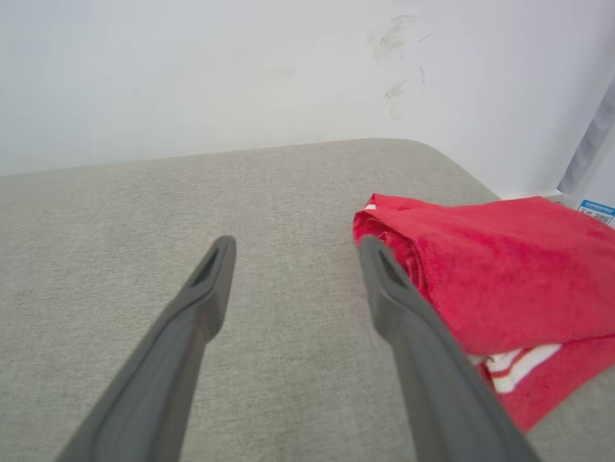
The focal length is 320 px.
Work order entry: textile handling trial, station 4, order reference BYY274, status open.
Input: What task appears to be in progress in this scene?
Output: A gripper appears to be positioned to handle or fold a piece of fabric lying on a flat surface.
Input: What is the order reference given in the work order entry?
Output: The order reference given in the entry is BYY274.
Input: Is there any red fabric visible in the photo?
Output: Yes, a piece of red fabric is visible on the right side of the photo.
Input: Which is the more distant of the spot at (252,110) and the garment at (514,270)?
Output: the spot at (252,110)
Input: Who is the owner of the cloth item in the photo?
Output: The photo does not show who owns the cloth item, so this cannot be determined.
